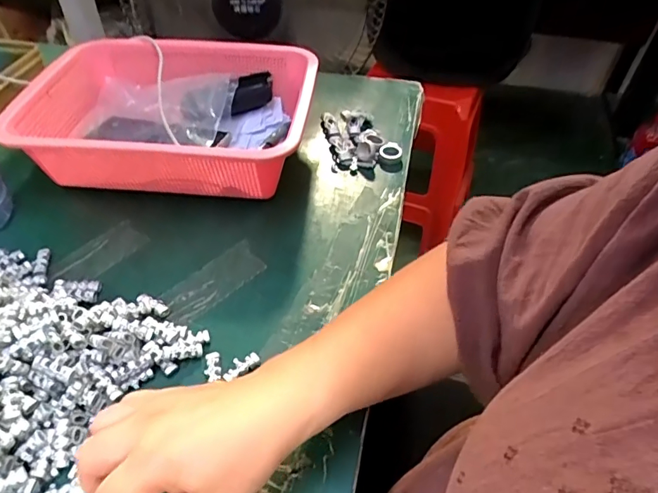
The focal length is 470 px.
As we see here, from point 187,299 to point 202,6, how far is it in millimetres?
468

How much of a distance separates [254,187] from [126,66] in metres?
0.257

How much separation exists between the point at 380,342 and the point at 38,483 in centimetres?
23.8

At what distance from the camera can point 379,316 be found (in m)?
0.317

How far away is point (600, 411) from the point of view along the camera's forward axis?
187 mm

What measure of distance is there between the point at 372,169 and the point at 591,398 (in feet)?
1.225

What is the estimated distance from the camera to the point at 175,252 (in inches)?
17.73

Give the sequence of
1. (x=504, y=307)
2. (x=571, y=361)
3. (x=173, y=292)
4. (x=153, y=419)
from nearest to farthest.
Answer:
(x=571, y=361)
(x=153, y=419)
(x=504, y=307)
(x=173, y=292)

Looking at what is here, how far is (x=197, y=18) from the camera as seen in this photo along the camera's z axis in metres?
0.692

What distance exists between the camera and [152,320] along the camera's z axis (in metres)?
0.369

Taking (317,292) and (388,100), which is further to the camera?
(388,100)

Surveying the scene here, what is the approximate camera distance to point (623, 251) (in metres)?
0.219

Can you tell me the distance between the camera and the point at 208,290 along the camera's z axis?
41.4cm

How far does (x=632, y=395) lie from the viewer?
0.181 m

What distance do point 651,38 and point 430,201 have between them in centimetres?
144.8

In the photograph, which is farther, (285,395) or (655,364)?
(285,395)

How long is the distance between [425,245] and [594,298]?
1.230 meters

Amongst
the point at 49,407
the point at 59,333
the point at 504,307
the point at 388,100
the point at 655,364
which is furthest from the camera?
the point at 388,100

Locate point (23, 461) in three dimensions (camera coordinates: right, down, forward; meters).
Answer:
(-0.197, 0.139, 0.293)

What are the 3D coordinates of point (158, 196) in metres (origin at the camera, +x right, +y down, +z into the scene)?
(-0.178, -0.052, 0.486)

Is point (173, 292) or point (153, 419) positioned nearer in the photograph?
point (153, 419)

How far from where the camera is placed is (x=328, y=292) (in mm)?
416

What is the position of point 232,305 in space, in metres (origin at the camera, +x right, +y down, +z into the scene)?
(-0.084, 0.051, 0.405)
